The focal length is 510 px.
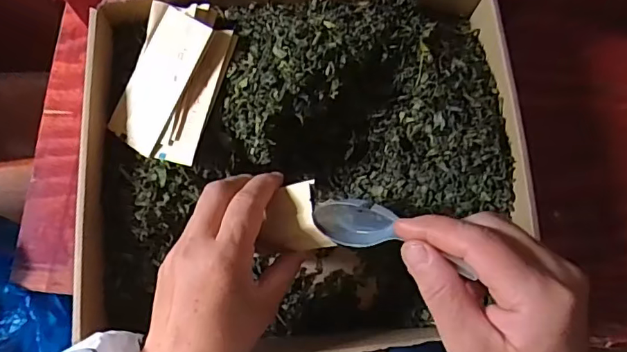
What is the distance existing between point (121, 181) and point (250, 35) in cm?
15.2

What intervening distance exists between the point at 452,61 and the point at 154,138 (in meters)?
0.241

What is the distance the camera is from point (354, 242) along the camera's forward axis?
1.073 feet

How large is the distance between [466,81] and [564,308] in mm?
219

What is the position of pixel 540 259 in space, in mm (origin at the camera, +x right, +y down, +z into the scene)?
(110, 41, 250)

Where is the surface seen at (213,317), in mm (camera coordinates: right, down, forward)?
(-59, 83, 301)

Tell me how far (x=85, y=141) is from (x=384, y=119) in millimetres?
229

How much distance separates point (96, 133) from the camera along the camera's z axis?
39.0 cm

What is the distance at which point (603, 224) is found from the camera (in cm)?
45.2

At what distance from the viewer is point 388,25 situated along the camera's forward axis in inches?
15.91

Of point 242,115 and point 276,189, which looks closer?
point 276,189

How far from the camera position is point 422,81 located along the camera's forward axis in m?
0.398

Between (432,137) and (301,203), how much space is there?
5.08 inches

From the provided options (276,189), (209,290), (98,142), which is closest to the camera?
(209,290)

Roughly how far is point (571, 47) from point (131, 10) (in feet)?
1.294

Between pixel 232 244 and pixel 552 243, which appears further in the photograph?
pixel 552 243

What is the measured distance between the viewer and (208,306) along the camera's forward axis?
300 millimetres

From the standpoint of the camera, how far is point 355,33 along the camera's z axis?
1.265ft

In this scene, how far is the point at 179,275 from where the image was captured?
1.006 feet

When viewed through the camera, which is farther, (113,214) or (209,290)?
(113,214)

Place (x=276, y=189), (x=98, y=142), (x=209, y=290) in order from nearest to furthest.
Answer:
(x=209, y=290)
(x=276, y=189)
(x=98, y=142)

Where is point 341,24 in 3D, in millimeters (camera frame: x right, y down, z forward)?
(21, -114, 388)

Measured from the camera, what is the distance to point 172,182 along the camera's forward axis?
398mm
